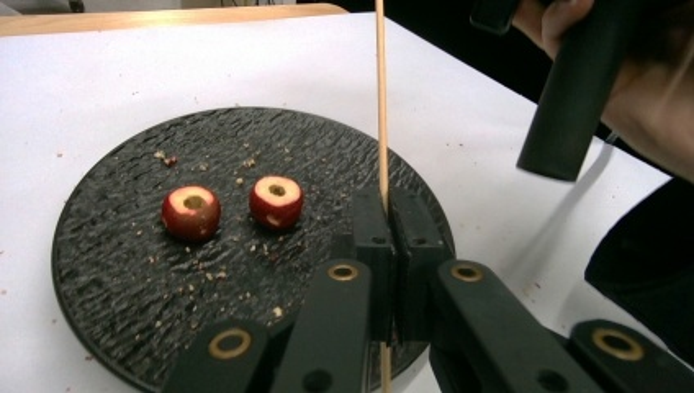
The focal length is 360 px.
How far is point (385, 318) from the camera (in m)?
0.078
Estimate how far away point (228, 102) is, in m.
0.306
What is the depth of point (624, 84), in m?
0.153
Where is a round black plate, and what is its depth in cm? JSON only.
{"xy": [146, 285], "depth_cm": 16.2}
